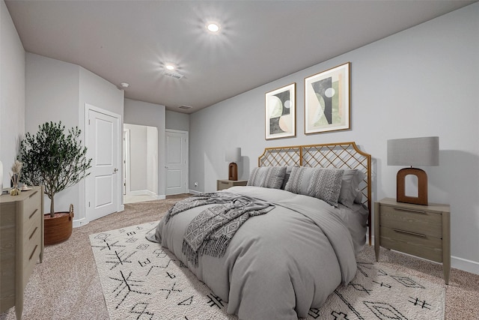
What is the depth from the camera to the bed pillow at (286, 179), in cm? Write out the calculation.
Edges: (290, 165), (281, 189)
Actual size parallel to the image plane ~ 38.4 cm
Apparent size = sqrt((290 - 281)**2 + (189 - 165)**2) = 26 px
Focal length ~ 210 px
Distance = focal length * actual size / apparent size = 210 * 38.4 / 26 = 310.2 cm
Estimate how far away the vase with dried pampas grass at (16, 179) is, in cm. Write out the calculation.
Edges: (17, 159), (14, 195)
Actual size parallel to the image plane ~ 31.1 cm
Apparent size = sqrt((17 - 14)**2 + (195 - 159)**2) = 36 px
Distance = focal length * actual size / apparent size = 210 * 31.1 / 36 = 181.4 cm
